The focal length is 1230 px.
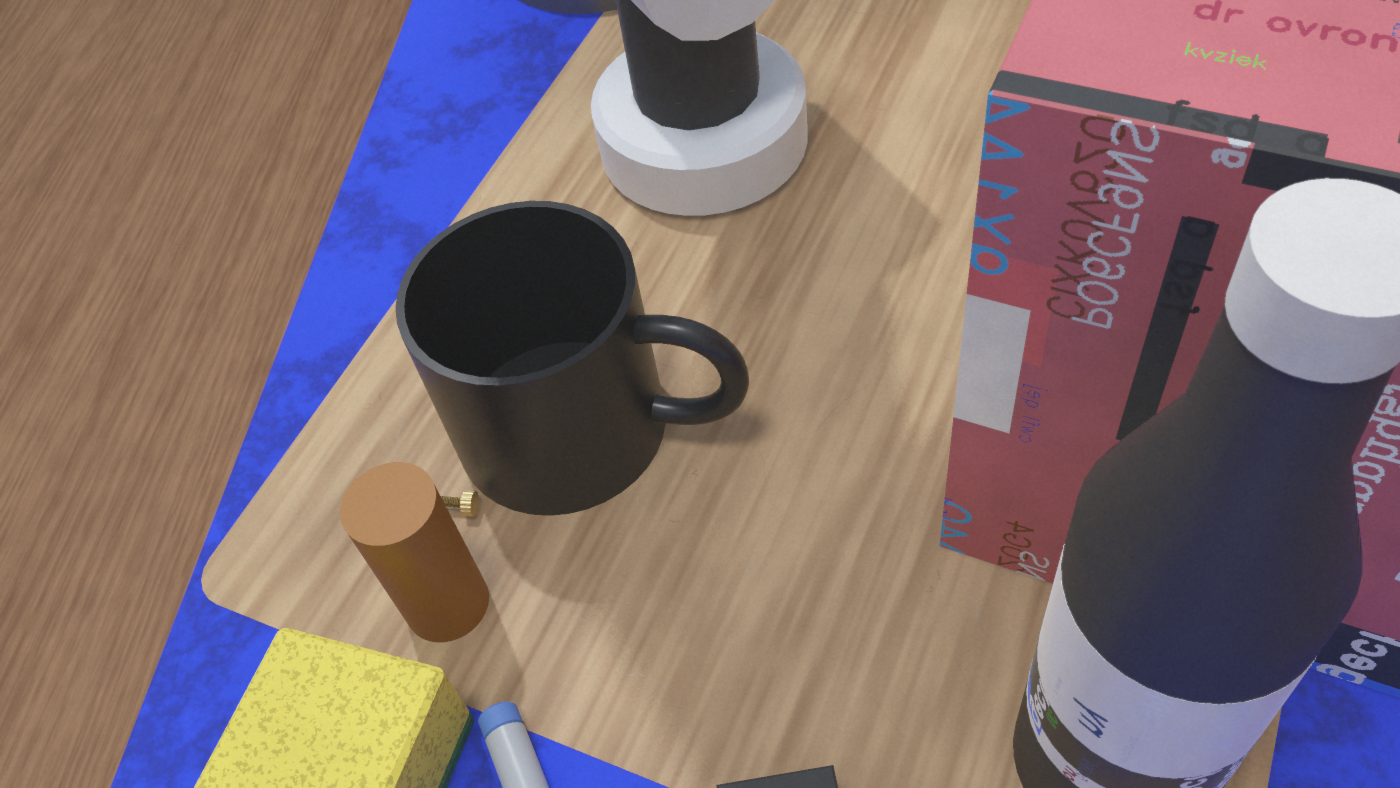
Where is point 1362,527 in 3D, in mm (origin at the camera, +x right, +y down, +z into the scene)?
(176, 36, 328)

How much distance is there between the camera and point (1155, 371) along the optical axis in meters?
0.315

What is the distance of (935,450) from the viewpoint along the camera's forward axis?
1.492 feet

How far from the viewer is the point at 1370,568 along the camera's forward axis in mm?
340

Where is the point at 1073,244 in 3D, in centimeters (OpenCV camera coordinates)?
(8.9, -3.6, 29.3)

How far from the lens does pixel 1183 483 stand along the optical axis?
24.1 centimetres

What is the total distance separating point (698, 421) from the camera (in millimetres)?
447

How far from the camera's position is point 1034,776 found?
364 millimetres

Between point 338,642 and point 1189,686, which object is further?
point 338,642

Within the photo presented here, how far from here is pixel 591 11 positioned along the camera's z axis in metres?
0.631

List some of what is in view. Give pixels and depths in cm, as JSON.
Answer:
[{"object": "mug", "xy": [535, 319], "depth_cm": 48.5}, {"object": "bolt", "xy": [464, 502], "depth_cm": 45.2}]

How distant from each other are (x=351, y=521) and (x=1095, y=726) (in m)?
0.223

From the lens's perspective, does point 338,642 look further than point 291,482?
No

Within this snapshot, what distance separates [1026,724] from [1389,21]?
206 millimetres

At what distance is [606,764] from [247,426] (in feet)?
4.515

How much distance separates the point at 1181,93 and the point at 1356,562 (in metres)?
0.104

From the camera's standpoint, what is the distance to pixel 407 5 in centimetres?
216.8

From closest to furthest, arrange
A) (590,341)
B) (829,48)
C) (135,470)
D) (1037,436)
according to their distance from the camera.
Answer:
(1037,436) < (590,341) < (829,48) < (135,470)
